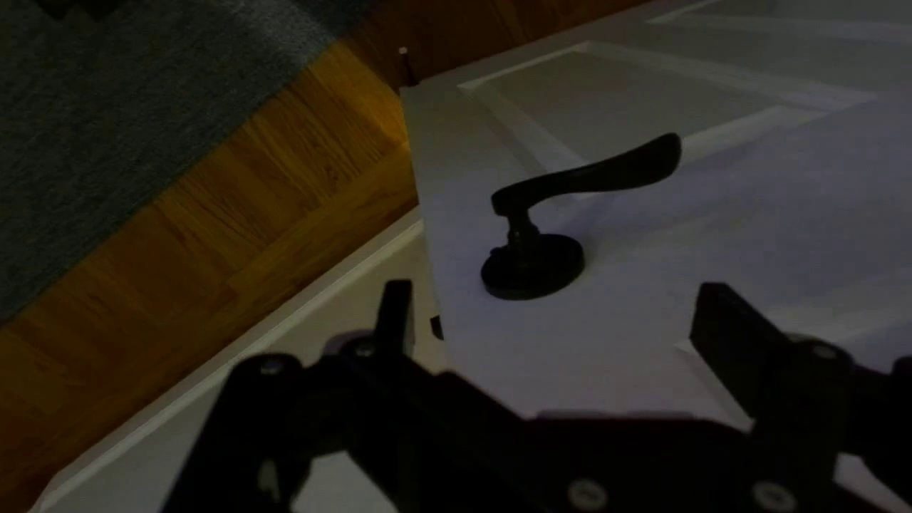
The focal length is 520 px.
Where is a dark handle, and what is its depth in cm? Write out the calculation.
Position in the image: (641, 166)
Edges: (495, 212), (681, 151)
Size in pixels = √((681 − 495)² + (212 − 151)²) = 196 px
True size ≈ 10.7 cm
Distance = focal length × true size / size in pixels = 520 × 10.7 / 196 = 28.4 cm
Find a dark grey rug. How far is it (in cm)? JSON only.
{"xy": [131, 87], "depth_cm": 106.4}
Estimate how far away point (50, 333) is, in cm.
128.1
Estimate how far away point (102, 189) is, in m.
1.15
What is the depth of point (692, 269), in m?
0.28
